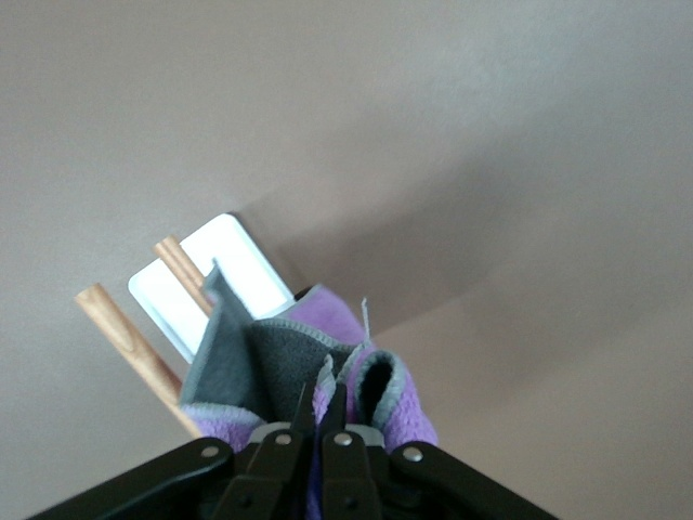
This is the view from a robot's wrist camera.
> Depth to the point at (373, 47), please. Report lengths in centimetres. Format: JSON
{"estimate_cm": 34.1}
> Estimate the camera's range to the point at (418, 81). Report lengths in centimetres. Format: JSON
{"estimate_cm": 34.9}
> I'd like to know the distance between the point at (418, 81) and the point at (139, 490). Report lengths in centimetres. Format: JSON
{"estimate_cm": 34.3}
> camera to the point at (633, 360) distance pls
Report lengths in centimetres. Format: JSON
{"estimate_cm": 41.2}
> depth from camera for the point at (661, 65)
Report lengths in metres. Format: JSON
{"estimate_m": 0.367}
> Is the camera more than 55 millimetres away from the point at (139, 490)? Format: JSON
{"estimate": true}
